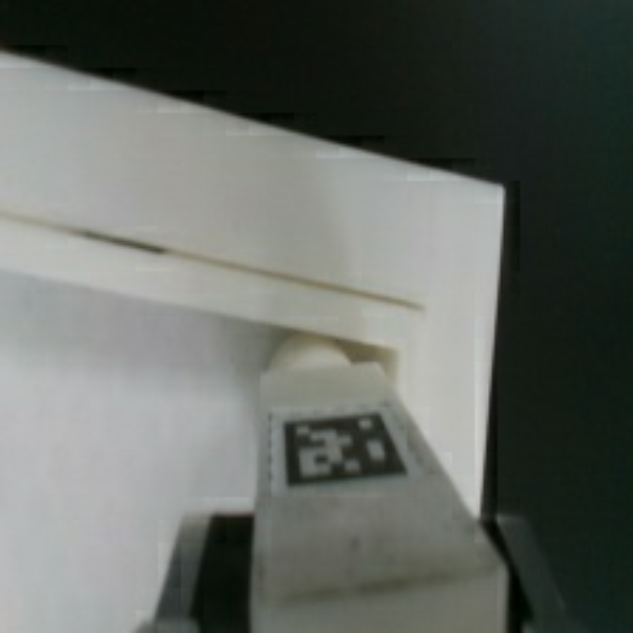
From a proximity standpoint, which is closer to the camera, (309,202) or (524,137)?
(309,202)

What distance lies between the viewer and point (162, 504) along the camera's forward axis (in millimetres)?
141

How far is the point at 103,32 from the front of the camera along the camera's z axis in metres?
0.133

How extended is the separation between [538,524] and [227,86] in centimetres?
13.6

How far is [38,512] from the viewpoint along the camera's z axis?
0.136 meters

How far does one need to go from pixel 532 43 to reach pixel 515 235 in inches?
1.44

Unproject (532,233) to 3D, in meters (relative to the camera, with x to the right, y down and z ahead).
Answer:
(0.073, -0.015, 0.154)

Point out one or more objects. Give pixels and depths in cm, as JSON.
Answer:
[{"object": "slab", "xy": [170, 385], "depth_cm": 14.0}, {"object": "leg block", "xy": [340, 453], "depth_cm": 7.7}]

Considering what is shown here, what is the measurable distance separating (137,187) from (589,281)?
0.148m

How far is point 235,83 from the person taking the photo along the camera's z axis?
13.9cm

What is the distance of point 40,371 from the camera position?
13.4 cm

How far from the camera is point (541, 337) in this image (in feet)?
0.514

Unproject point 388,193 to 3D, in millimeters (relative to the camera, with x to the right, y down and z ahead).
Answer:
(18, -18, 119)

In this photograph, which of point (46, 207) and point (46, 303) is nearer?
point (46, 207)

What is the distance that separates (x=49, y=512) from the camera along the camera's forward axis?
136 mm

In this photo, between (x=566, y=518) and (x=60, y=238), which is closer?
(x=60, y=238)

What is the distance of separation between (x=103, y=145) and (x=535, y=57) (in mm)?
135

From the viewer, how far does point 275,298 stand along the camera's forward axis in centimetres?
11.7
